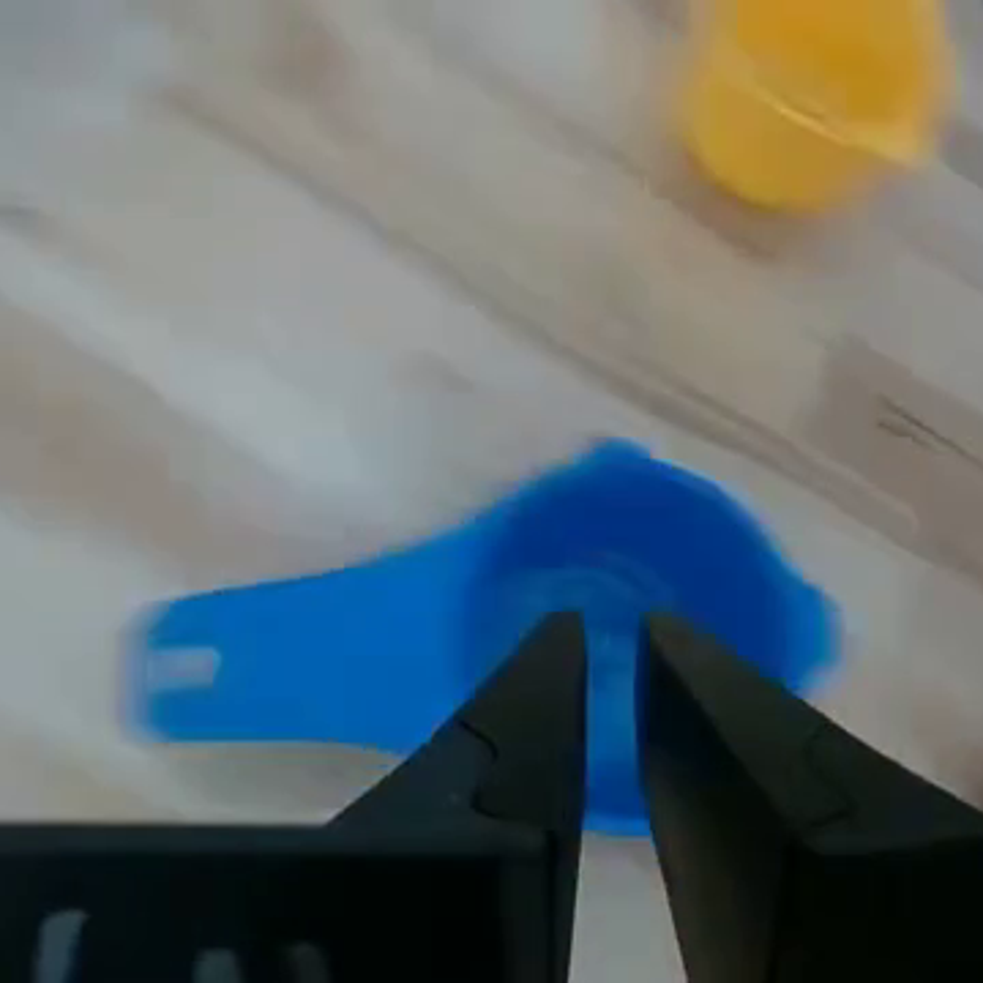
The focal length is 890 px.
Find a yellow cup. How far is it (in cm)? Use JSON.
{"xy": [820, 72], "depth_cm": 26.4}
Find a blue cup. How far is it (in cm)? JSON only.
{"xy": [339, 656], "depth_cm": 17.2}
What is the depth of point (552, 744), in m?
0.071
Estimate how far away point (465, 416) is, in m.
0.246
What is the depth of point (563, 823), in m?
0.064
